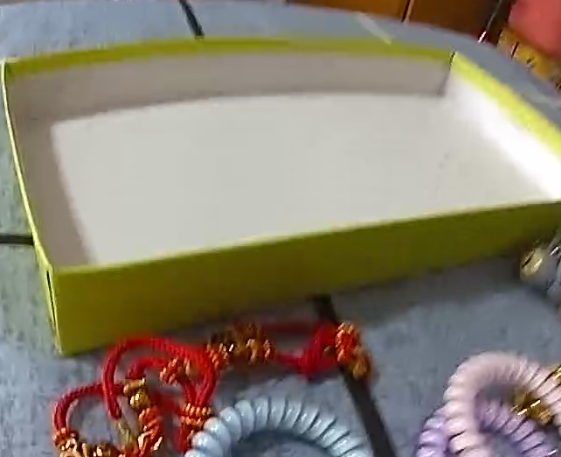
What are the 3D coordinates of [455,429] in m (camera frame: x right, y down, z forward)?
(0.051, 0.053, 0.138)

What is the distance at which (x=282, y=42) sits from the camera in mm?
284

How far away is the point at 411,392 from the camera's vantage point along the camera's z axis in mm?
161

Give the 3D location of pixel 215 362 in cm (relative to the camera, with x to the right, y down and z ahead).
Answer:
(-1.8, 3.6, 14.3)

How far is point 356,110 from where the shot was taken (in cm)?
29.9

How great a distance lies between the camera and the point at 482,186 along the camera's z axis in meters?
0.270

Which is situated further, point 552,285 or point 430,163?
point 430,163

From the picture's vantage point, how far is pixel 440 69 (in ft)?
1.121

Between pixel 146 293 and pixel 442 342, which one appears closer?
pixel 146 293

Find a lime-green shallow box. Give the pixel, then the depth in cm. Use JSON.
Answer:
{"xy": [293, 277], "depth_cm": 16.6}

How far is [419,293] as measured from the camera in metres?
0.195

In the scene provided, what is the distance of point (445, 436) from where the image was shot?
0.142 metres

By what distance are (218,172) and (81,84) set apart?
0.085 meters

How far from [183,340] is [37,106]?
15.1 cm

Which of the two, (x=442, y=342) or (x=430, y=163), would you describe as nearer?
(x=442, y=342)

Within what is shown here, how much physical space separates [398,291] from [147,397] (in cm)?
10.0

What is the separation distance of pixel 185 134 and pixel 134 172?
3.9cm

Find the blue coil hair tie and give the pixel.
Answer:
[293,441]

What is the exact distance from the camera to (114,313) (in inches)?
5.53
